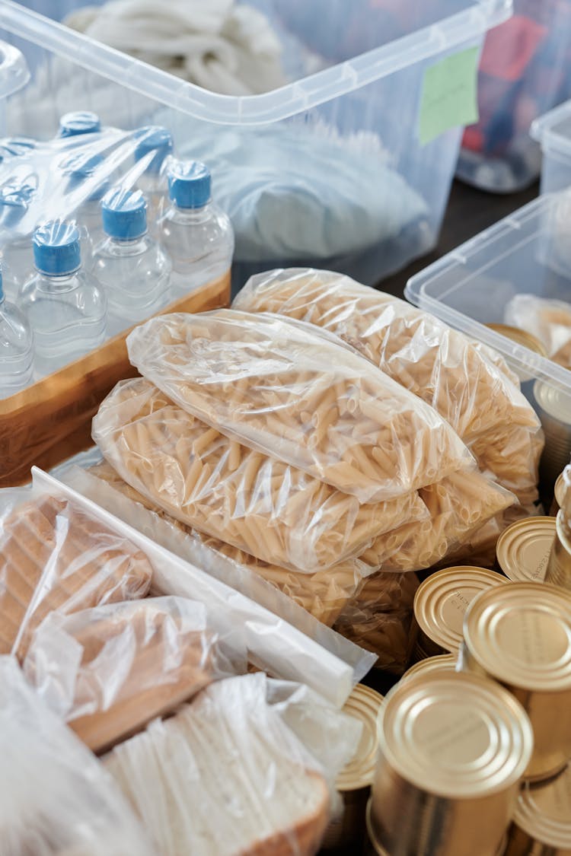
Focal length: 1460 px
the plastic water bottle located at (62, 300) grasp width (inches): 2.2
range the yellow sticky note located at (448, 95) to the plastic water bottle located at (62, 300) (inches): 19.1
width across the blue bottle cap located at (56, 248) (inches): 1.4
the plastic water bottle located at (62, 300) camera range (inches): 38.5
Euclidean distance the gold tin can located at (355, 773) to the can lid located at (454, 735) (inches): 3.1
